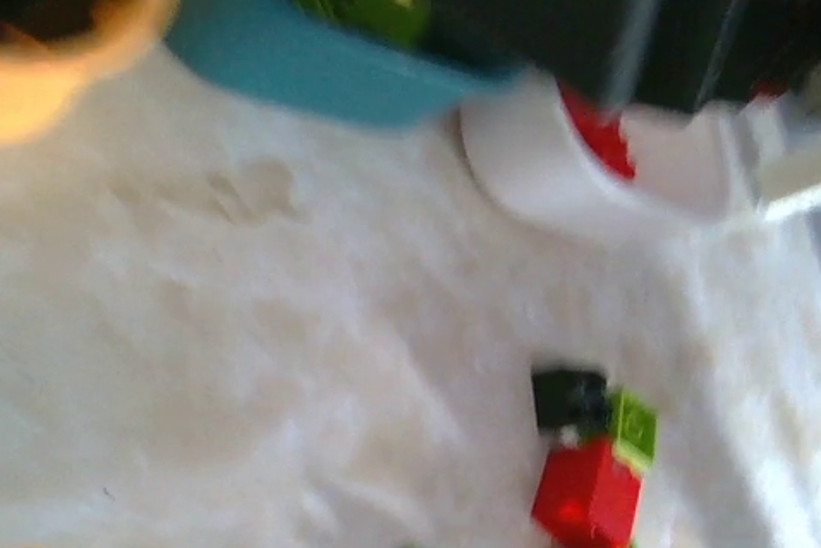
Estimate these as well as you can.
Q1. A person stands in front of the camera, facing it. Which of their hands, left or right, is farther from the red brick located at (584, 495)?
1. right
2. left
A1. 1

Q2. If this picture were rotated 90 degrees clockwise, which of the black brick located at (567, 395) or the red brick located at (584, 495) would be further left?
1. the black brick
2. the red brick
A2. 2

